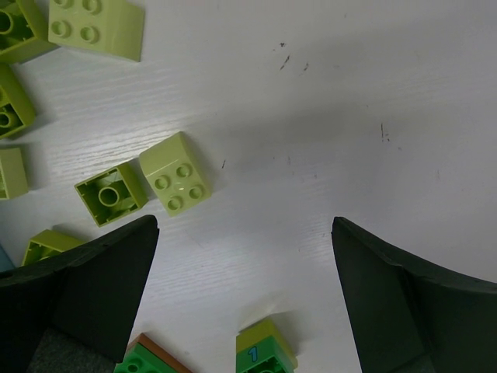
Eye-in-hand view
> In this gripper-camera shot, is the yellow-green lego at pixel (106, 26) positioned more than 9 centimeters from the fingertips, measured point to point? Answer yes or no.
yes
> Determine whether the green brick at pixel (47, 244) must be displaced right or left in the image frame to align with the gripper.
right
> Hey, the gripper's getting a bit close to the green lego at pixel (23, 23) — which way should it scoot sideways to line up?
left
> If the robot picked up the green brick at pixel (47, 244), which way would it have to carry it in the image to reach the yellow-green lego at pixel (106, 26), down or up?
up
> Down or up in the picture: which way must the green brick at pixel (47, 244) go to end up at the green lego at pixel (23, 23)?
up
